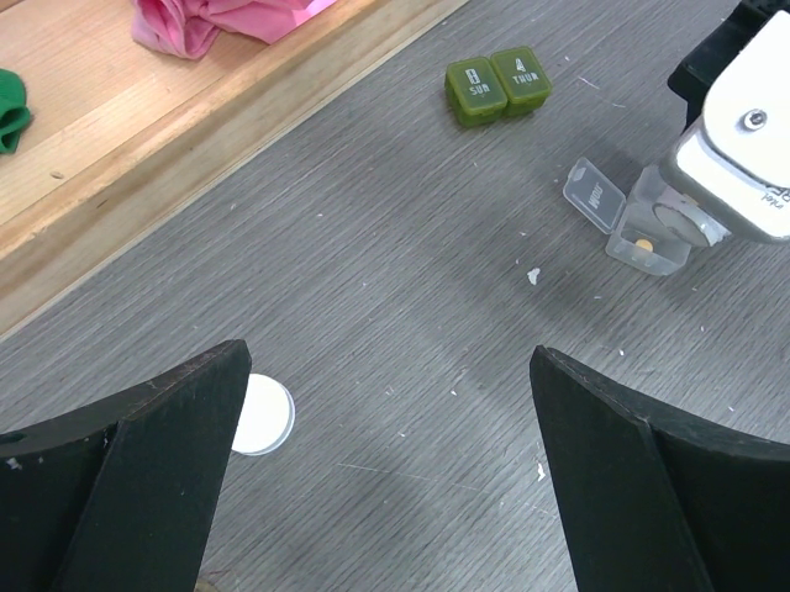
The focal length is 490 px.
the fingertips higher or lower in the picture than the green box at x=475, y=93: lower
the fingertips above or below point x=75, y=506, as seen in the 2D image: above
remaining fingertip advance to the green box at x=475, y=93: 0.20 metres
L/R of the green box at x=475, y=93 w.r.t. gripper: right
